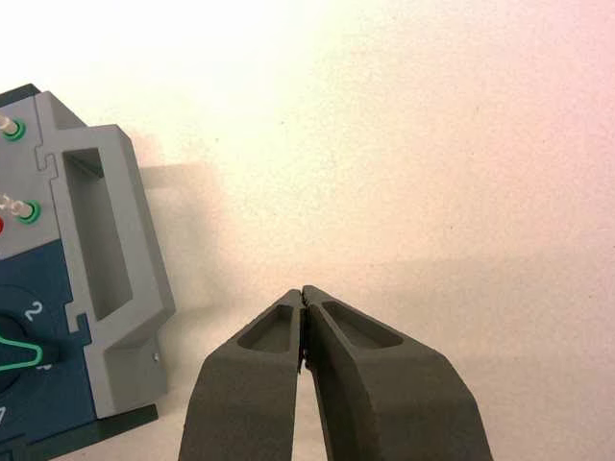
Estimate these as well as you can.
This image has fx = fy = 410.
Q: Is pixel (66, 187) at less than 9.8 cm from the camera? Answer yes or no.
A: No
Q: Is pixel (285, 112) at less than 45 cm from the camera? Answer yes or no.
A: Yes
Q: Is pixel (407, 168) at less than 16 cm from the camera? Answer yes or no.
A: No
